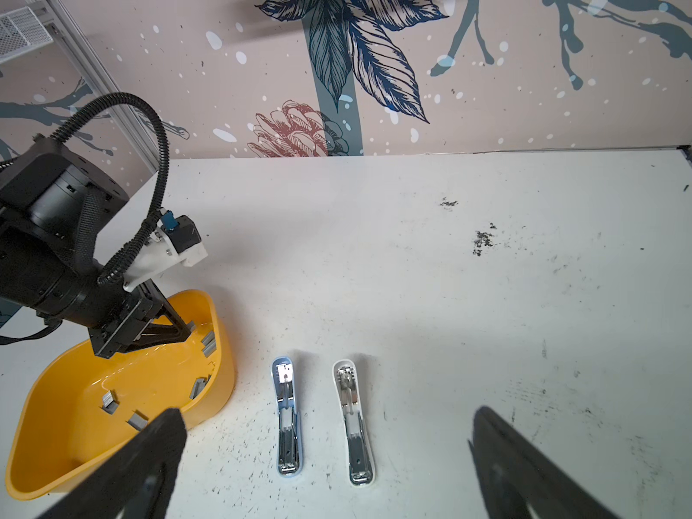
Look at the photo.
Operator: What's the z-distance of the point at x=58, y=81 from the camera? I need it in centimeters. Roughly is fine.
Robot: Estimated at 62 cm.
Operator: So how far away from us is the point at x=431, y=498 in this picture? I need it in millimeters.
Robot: Around 278 mm.
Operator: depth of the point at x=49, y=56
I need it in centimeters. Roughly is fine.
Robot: Depth: 60 cm.
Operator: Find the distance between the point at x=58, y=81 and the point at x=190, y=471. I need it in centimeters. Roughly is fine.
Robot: I'd say 82 cm.
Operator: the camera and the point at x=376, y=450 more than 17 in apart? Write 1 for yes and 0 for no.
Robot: 0
